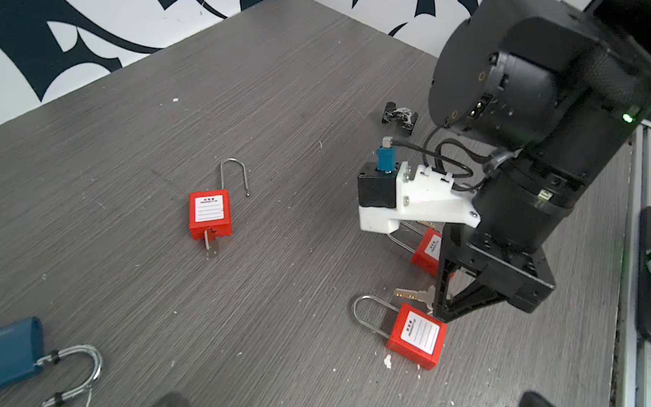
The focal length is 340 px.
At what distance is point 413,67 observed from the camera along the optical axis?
24.06 inches

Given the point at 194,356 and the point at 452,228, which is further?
the point at 194,356

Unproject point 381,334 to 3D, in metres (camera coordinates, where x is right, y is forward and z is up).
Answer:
(0.055, 0.311, -0.117)

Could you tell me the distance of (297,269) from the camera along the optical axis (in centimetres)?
34.8

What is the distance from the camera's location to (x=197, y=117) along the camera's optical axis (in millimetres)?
478

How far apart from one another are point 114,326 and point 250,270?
122mm

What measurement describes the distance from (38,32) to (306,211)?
15.84 inches

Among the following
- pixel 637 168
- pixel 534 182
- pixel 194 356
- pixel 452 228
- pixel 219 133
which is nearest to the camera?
pixel 534 182

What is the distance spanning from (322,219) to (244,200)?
9.3 cm

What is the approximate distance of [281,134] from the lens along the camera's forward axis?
0.472 meters

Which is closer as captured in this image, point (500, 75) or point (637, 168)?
point (500, 75)

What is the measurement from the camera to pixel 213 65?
1.826ft

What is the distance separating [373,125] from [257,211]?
8.66 inches

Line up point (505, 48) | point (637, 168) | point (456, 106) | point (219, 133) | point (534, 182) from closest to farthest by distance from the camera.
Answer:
point (505, 48) → point (456, 106) → point (534, 182) → point (219, 133) → point (637, 168)

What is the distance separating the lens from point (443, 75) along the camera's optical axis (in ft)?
0.635

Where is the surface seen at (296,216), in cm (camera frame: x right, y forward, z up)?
(-3.2, 38.9, -1.5)

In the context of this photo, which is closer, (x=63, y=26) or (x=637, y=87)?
(x=637, y=87)

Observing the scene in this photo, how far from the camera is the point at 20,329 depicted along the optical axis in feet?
0.912

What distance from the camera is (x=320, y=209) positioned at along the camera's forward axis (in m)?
0.397

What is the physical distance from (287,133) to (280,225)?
0.486ft

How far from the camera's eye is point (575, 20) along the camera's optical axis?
15.7cm

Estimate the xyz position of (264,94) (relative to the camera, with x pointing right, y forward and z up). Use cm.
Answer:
(-8.9, 52.3, 15.1)

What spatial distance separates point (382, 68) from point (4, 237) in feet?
1.786
